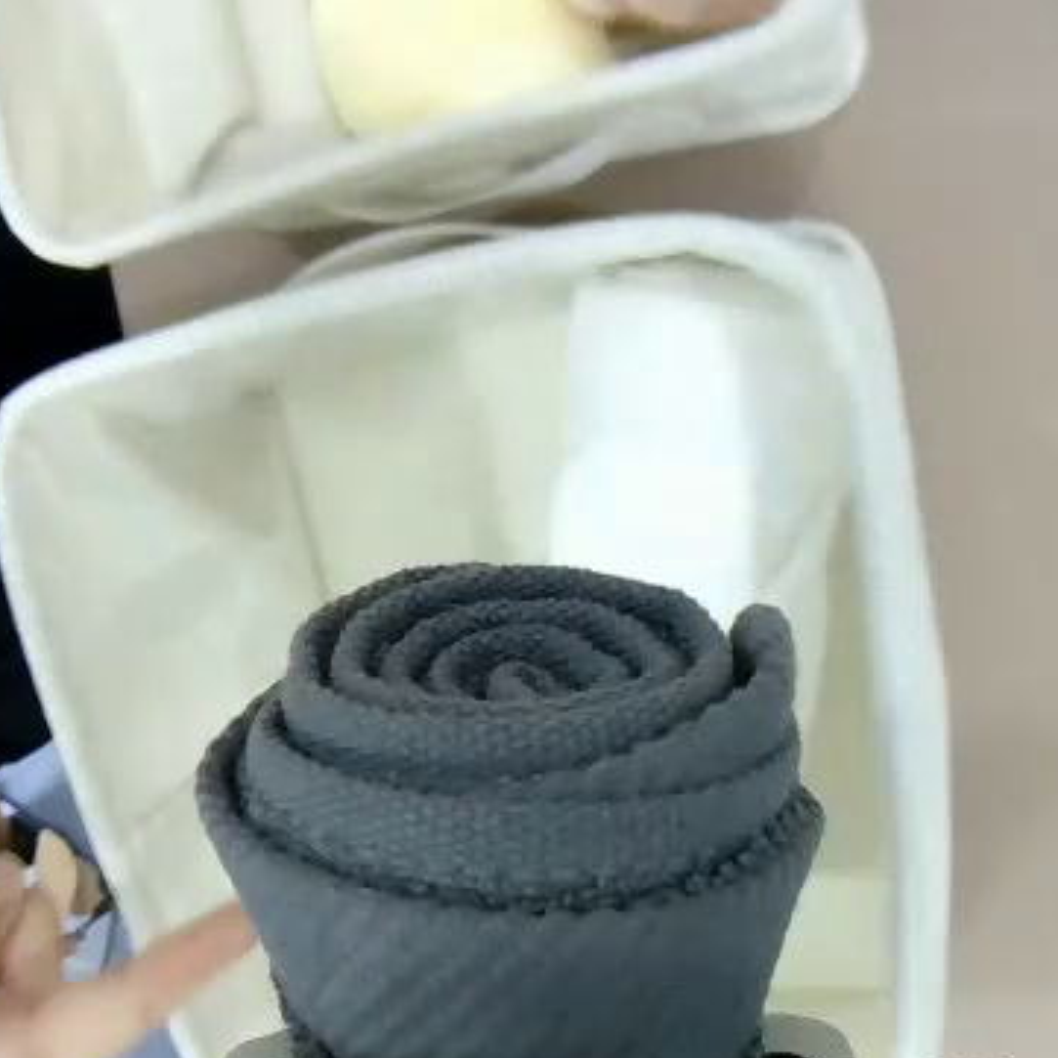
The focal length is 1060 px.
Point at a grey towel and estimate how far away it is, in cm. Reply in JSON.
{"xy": [511, 822], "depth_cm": 8.3}
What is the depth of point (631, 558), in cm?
26.9
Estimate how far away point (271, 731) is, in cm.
9.5
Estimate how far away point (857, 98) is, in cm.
27.1
